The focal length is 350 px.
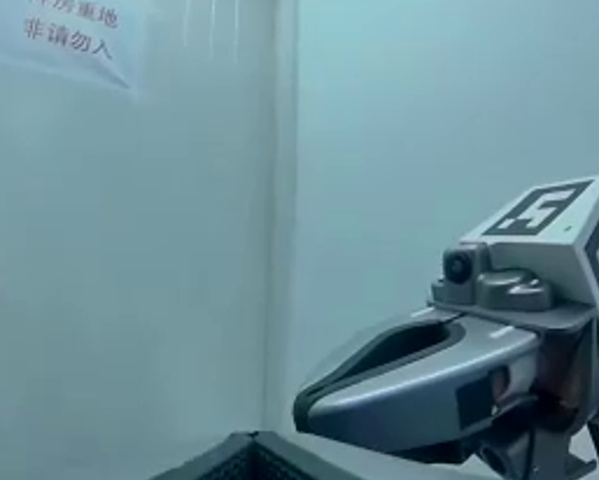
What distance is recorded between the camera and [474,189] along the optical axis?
0.753 meters

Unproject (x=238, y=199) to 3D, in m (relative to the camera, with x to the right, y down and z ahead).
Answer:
(-0.160, -0.110, 0.927)

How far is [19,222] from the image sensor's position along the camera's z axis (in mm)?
514

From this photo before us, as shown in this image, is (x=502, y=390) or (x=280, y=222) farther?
(x=280, y=222)

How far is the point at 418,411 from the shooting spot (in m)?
0.132

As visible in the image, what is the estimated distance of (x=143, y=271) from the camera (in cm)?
70.7

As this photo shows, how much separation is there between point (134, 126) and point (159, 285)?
357 millimetres

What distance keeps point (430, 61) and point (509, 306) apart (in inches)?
31.98

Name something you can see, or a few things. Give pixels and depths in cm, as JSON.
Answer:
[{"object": "paper notice", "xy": [71, 24], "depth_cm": 57.9}]

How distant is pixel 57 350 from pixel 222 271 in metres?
0.437

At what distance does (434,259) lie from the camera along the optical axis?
0.791 m

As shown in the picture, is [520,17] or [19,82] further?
[520,17]

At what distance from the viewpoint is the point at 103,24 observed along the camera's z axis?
63.4 cm

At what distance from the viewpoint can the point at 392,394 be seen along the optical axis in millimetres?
132

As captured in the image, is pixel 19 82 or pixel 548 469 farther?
pixel 19 82

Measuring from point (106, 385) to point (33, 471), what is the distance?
0.768ft

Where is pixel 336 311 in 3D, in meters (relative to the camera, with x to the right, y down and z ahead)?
(0.099, 0.185, 0.909)

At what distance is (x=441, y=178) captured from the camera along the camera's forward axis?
79.0 cm
